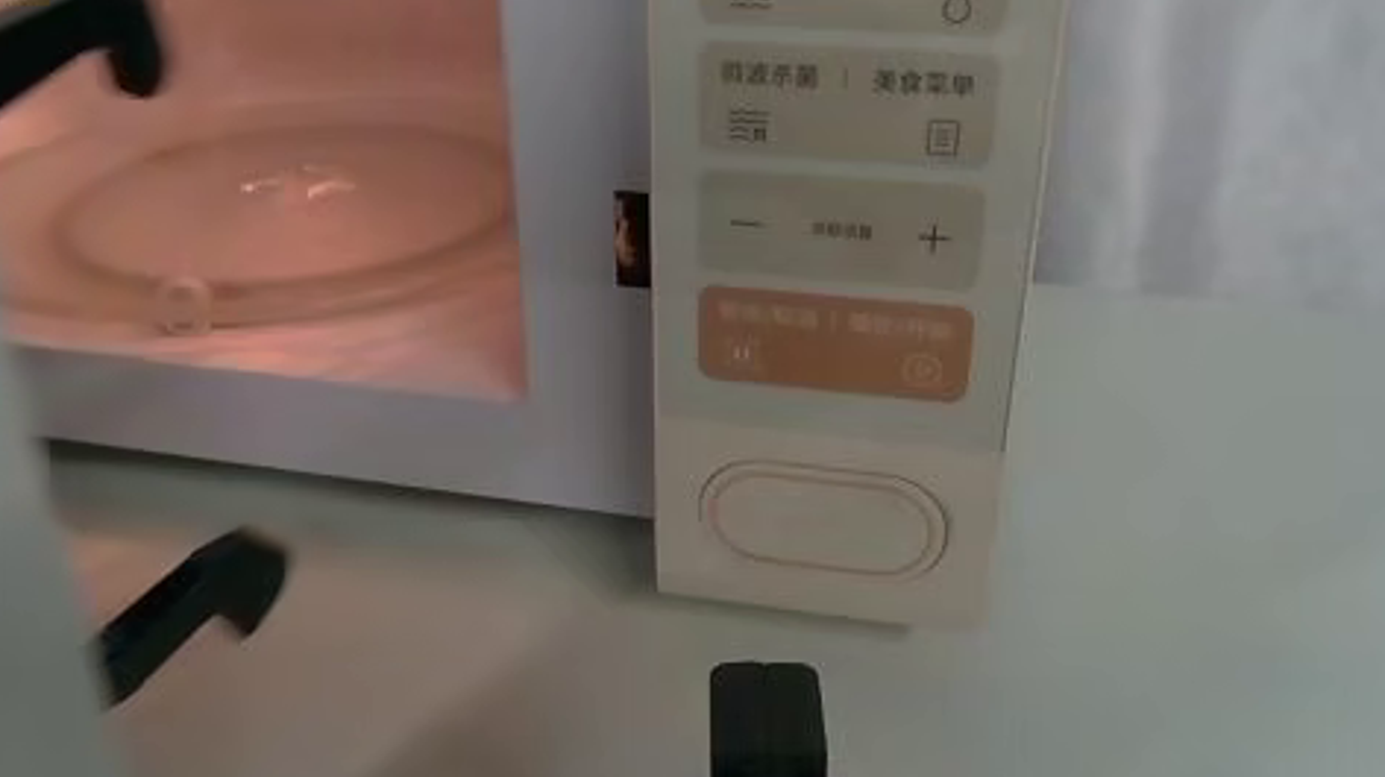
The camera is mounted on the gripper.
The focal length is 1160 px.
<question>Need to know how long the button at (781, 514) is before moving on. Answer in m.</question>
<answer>roughly 0.056 m</answer>
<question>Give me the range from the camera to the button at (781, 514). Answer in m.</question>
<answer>roughly 0.270 m</answer>
